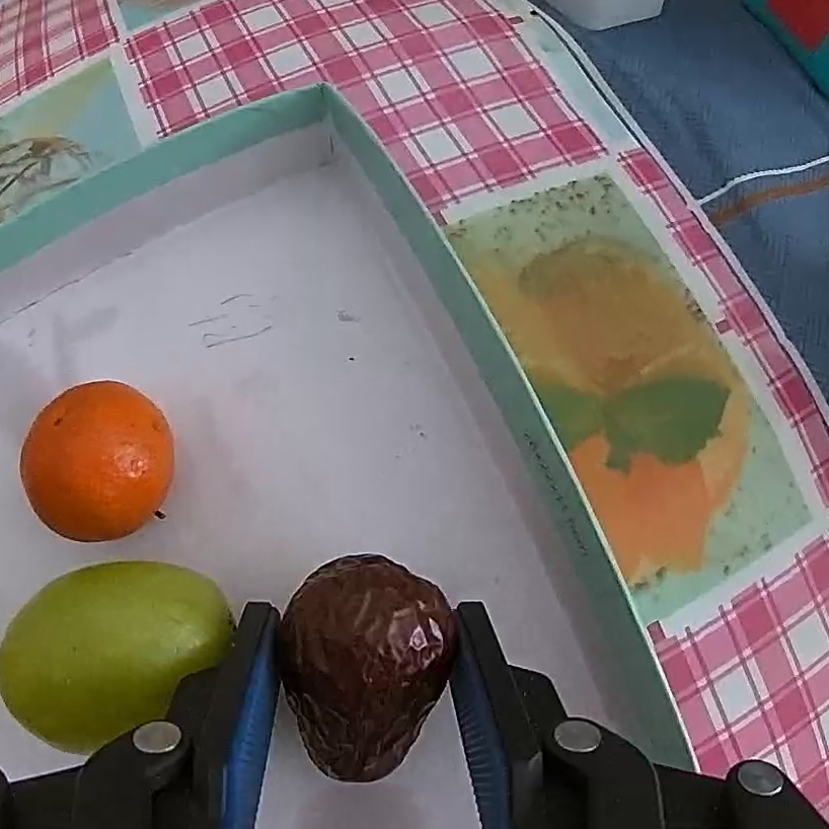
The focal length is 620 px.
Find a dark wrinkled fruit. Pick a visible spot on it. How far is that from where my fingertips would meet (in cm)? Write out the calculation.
Where the fingertips would meet: pixel (363, 633), depth ≈ 12.9 cm
Dark wrinkled fruit: pixel (366, 666), depth ≈ 10.0 cm
Forward = object depth − fingertip depth = 10.0 − 12.9 = -2.9 cm
Right of the fingertips ≈ 0.0 cm
Down from the fingertips ≈ -0.2 cm
Straight-line distance = √(forward² + right² + down²) = √((-2.9)² + 0.0² + (-0.2)²) = 2.9 cm
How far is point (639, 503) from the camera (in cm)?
13.7
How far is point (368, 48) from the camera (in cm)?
16.9
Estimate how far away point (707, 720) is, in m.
0.123
